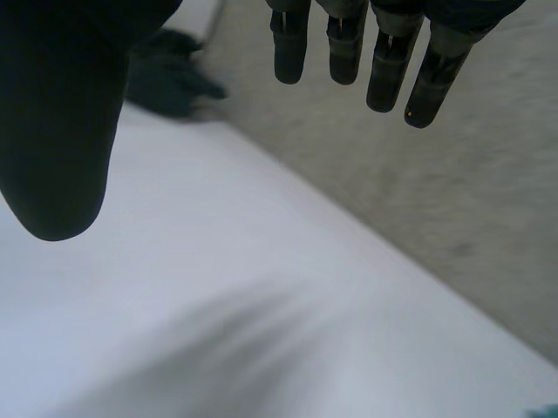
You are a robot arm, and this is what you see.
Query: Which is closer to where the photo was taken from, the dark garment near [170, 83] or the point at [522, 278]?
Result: point at [522, 278]
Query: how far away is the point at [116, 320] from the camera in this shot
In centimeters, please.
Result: 23.0
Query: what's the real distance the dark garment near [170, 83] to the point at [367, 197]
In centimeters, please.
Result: 44.4
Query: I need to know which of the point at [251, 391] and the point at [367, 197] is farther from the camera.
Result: point at [367, 197]
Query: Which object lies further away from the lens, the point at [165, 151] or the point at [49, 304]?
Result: point at [165, 151]
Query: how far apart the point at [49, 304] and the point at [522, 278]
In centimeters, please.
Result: 65.2
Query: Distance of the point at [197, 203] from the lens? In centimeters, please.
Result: 42.1
